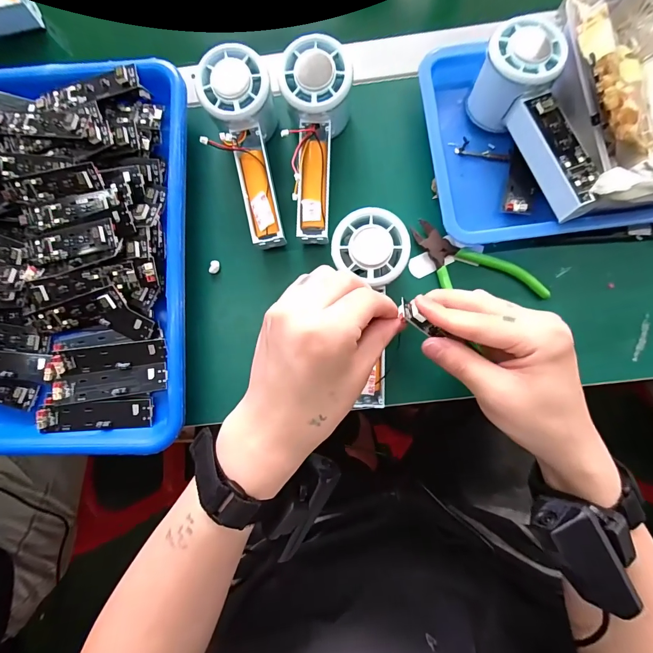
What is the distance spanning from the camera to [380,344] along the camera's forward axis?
23.7cm

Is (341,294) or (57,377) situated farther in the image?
(57,377)

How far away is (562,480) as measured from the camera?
0.239 meters

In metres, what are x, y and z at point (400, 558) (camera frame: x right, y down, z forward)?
(0.067, 0.210, 0.329)

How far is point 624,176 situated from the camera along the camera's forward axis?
246 millimetres

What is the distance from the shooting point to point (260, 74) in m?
0.284

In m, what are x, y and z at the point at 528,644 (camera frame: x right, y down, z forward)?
(0.162, 0.255, 0.292)

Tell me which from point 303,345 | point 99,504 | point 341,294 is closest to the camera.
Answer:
point 303,345

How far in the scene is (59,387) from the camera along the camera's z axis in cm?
30.7

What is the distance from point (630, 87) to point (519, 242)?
4.67 inches

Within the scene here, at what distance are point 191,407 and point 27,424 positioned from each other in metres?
0.147

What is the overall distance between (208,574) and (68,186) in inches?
12.62

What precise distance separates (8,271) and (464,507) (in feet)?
1.538

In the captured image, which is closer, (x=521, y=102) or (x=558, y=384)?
(x=558, y=384)

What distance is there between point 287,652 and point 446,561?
0.152 metres

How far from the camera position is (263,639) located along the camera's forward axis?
0.302m

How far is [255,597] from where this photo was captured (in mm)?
333

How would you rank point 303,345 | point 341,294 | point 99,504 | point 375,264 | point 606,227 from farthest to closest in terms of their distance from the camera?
1. point 99,504
2. point 606,227
3. point 375,264
4. point 341,294
5. point 303,345

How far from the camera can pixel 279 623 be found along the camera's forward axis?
310 millimetres

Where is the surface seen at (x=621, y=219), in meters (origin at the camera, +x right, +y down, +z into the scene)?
(0.245, -0.089, 0.302)

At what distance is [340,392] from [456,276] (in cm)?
17.8

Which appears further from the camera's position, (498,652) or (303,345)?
(498,652)

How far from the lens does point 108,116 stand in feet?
1.046
